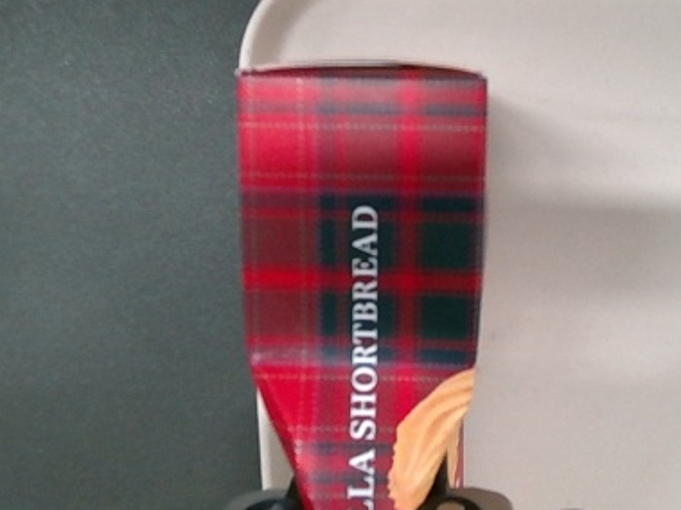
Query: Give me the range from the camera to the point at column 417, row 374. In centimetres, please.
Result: About 12 centimetres.
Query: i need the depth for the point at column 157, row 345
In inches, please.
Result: About 9 inches.
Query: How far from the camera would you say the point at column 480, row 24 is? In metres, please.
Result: About 0.21 metres.
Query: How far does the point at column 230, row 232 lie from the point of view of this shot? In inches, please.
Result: About 9 inches.
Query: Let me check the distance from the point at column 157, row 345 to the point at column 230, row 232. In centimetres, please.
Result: About 4 centimetres.
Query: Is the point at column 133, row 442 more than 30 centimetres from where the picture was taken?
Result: No.
